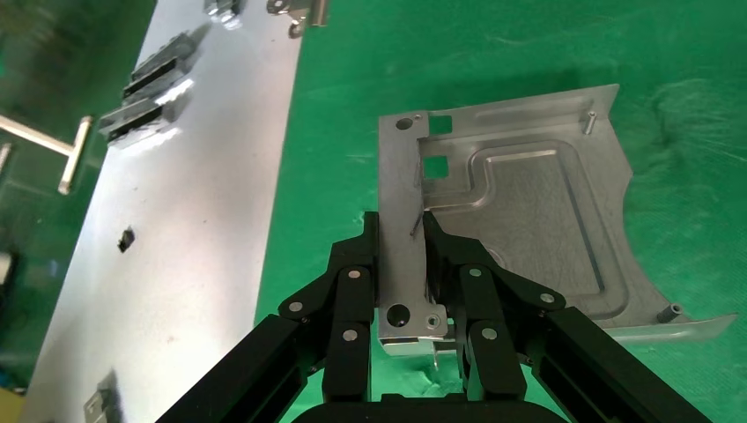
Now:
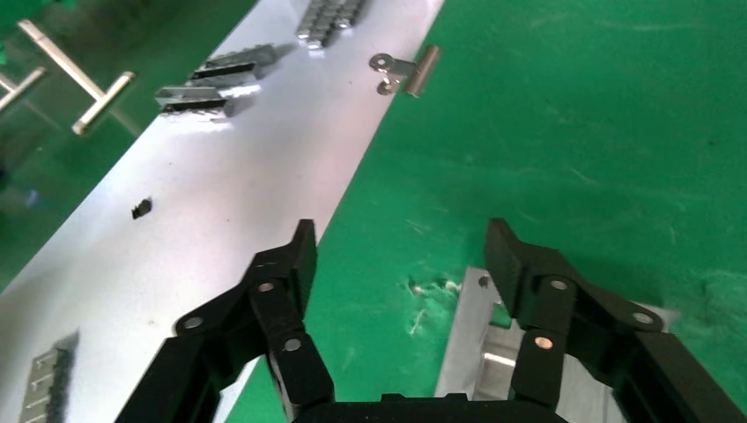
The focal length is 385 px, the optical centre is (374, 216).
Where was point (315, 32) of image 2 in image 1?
[222, 2]
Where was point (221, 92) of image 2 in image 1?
[157, 101]
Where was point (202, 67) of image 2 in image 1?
[130, 82]
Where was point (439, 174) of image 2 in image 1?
[365, 96]
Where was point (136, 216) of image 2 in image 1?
[123, 249]
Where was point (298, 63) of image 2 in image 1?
[218, 42]
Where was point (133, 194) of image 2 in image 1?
[113, 230]
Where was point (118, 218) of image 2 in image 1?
[109, 257]
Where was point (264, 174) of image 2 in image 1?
[222, 164]
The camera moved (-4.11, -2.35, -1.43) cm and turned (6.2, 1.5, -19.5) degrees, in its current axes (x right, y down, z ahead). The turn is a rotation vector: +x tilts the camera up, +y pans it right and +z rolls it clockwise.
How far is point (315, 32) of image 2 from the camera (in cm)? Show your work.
Same point in image 1: (222, 2)
Lens distortion: small
Without the rotation = (222, 2) rotated by (-6.2, -1.5, 19.5) degrees = (289, 14)
Shift in x = 289 - 315 = -26 px
Pixels from centre = 289 - 374 = -85 px
Depth = (focal length * move right - pixels from centre * move ahead) / shift = (385 * (-4.11) - (-85) * (-1.43)) / (-26) = (-1582.35 - 121.55) / (-26) = -1703.9 / (-26) = 65.5 cm
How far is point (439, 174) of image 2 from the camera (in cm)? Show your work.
Same point in image 1: (365, 96)
Lens distortion: small
Without the rotation = (365, 96) rotated by (-6.2, -1.5, 19.5) degrees = (388, 142)
Shift in x = 388 - 439 = -51 px
Pixels from centre = 388 - 374 = 14 px
Depth = (focal length * move right - pixels from centre * move ahead) / shift = (385 * (-4.11) - 14 * (-1.43)) / (-51) = (-1582.35 - (-20.02)) / (-51) = -1562.33 / (-51) = 30.6 cm
